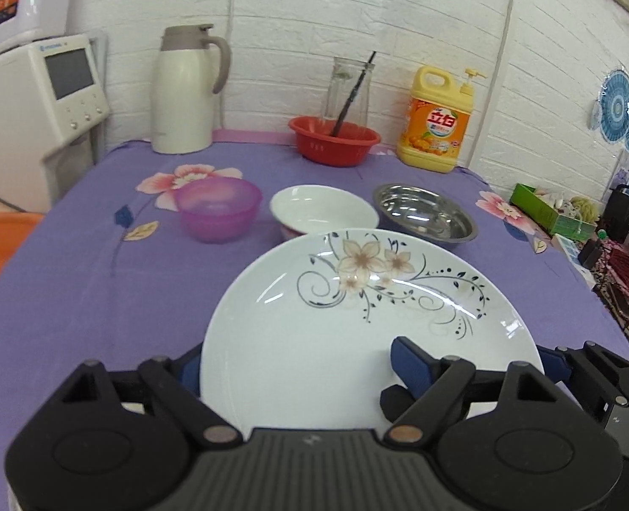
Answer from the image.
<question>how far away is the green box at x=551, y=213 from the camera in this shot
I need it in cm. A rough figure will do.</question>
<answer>Approximately 72 cm</answer>
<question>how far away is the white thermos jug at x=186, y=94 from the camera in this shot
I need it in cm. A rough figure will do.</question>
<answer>Approximately 50 cm</answer>
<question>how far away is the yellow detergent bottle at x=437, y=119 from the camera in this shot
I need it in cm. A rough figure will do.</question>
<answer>Approximately 61 cm</answer>
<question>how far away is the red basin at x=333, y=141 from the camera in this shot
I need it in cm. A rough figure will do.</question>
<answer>Approximately 53 cm</answer>
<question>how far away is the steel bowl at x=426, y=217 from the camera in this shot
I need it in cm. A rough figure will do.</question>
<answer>Approximately 42 cm</answer>
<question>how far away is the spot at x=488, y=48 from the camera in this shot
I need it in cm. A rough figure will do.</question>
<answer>Approximately 60 cm</answer>
